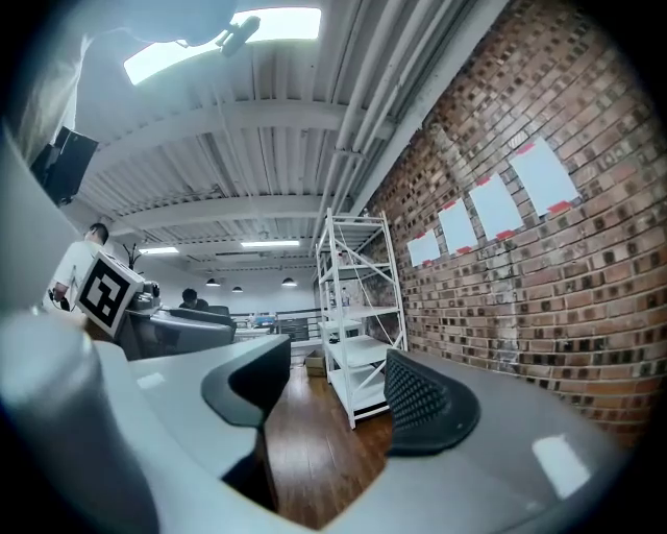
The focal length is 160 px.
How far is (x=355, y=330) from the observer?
2524mm

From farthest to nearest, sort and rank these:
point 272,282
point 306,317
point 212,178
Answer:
1. point 272,282
2. point 306,317
3. point 212,178

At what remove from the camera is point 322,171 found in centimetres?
212.1

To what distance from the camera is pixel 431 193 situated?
3.155ft

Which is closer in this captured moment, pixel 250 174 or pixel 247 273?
pixel 250 174

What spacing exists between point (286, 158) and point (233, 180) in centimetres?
91.7

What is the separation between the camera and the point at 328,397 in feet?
4.84

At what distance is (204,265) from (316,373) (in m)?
5.01

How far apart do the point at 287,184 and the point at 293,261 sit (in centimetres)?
302.4

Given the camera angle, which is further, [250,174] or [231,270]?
[231,270]

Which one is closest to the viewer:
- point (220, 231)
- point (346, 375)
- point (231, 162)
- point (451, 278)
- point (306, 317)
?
point (451, 278)

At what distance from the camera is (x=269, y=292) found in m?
4.91

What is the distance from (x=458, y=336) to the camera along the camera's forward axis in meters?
0.78

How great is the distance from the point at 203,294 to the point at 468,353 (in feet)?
21.16

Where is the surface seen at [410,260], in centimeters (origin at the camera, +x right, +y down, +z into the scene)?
(63.4, -1.3, 125.4)

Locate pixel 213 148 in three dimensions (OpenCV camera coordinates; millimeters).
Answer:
(-1487, -1383, 1389)

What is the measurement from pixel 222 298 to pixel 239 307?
65.8 cm

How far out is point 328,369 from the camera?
1.87m

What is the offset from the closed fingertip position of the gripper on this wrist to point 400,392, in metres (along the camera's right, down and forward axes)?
(0.046, 0.024, -0.033)

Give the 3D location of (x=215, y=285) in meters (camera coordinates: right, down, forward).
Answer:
(-4.028, 0.793, 4.542)

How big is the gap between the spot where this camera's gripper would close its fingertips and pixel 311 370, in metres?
2.57

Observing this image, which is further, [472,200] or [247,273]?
[247,273]

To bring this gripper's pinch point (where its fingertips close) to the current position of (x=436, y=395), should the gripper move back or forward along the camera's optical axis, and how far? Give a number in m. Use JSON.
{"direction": "back", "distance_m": 0.056}

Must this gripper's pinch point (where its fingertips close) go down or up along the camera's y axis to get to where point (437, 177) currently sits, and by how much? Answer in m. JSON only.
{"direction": "up", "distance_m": 0.625}

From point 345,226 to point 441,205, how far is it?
0.86 metres

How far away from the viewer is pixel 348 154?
1.40m

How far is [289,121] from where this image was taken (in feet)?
3.56
